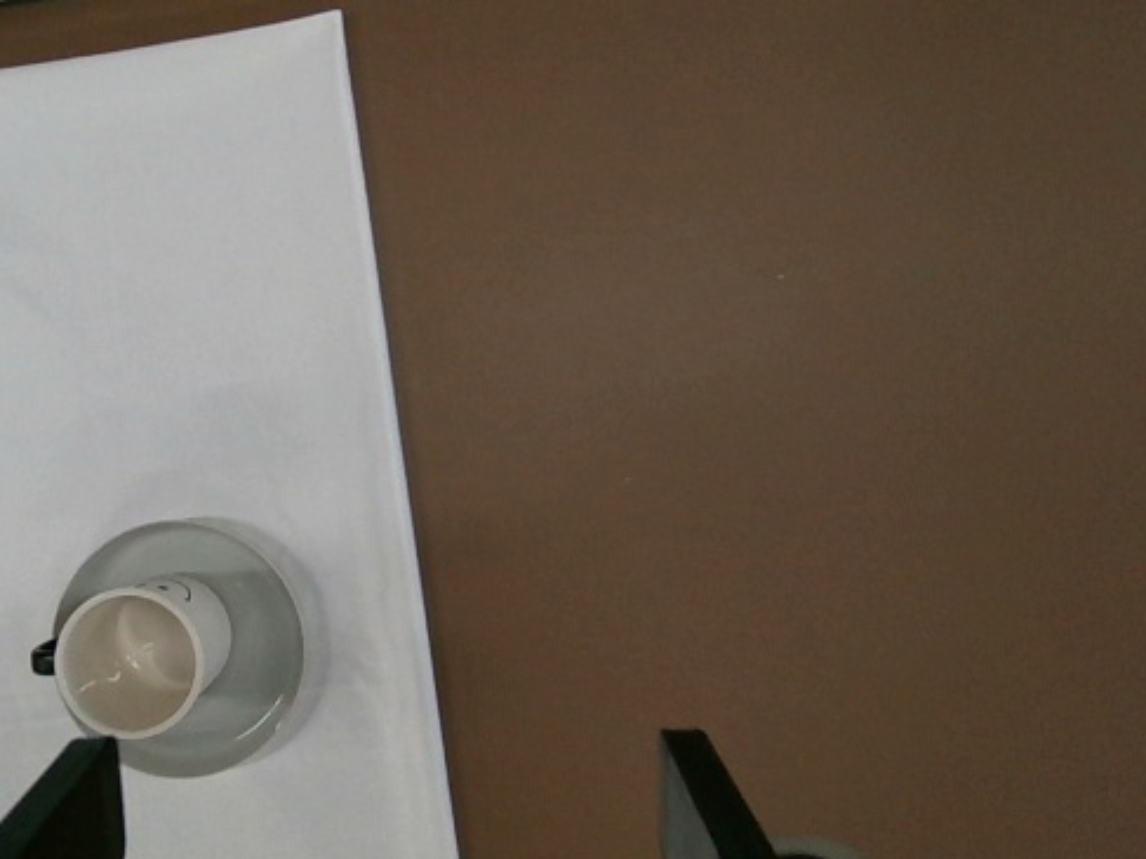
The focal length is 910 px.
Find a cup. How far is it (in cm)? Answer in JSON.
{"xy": [144, 648], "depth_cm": 66.1}
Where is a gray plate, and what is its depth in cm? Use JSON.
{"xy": [238, 714], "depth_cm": 65.6}
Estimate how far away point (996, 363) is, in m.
0.63
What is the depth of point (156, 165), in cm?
66.4
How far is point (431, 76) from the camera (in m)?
0.66
